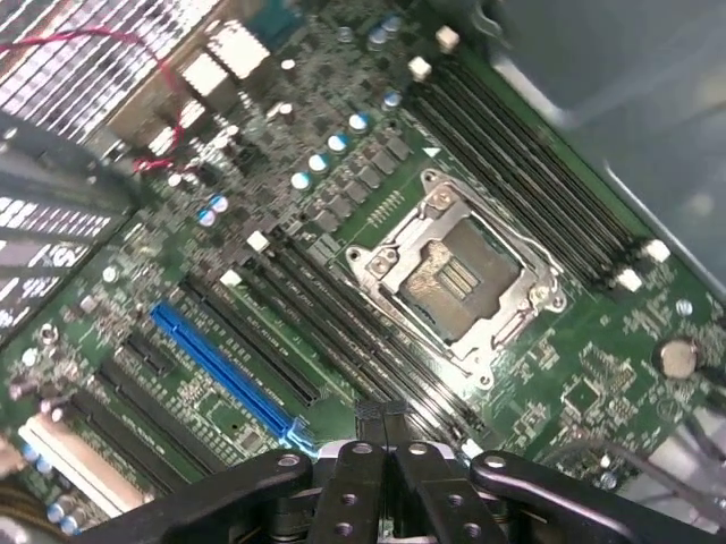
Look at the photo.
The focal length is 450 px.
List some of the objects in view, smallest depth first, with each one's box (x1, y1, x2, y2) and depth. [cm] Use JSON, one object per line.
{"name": "cylindrical capacitor", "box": [8, 379, 39, 401], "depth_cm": 21.5}
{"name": "cylindrical capacitor", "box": [280, 59, 297, 83], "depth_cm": 21.5}
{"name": "cylindrical capacitor", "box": [278, 102, 295, 125], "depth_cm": 21.5}
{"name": "black RAM slot", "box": [123, 332, 176, 376], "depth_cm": 21.6}
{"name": "blue PCIe slot", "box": [150, 303, 307, 447], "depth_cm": 21.7}
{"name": "black PCIe slot", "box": [70, 390, 187, 494], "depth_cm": 21.8}
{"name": "cylindrical capacitor", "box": [197, 210, 217, 228], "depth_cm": 21.8}
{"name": "black PCIe slot", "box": [178, 275, 320, 407], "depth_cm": 21.8}
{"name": "cylindrical capacitor", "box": [47, 495, 76, 524], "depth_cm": 21.9}
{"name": "cylindrical capacitor", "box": [60, 508, 87, 536], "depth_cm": 21.9}
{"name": "cylindrical capacitor", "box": [368, 27, 388, 51], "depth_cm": 22.1}
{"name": "black PCIe slot", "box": [238, 257, 444, 439], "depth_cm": 22.5}
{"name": "black PCIe slot", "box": [439, 60, 633, 246], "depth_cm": 22.5}
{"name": "black PCIe slot", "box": [95, 359, 227, 476], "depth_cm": 22.6}
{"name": "black PCIe slot", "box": [408, 94, 598, 283], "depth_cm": 22.7}
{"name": "green motherboard", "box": [2, 0, 726, 496], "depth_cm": 22.7}
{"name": "black PCIe slot", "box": [275, 252, 463, 440], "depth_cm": 22.9}
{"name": "black PCIe slot", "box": [434, 70, 626, 258], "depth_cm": 23.2}

